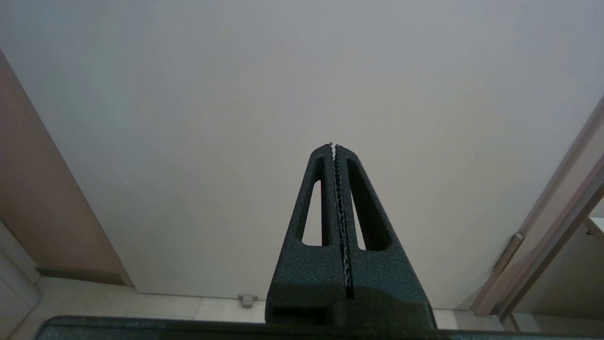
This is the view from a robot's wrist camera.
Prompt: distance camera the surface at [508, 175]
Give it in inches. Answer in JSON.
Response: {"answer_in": 20.6}

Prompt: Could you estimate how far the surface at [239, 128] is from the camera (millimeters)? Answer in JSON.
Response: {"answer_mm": 509}

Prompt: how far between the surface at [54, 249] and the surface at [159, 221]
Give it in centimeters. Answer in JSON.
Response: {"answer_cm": 43.8}

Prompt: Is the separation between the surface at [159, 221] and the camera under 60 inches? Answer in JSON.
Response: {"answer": true}

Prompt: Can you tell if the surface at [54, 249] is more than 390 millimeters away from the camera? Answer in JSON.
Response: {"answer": true}

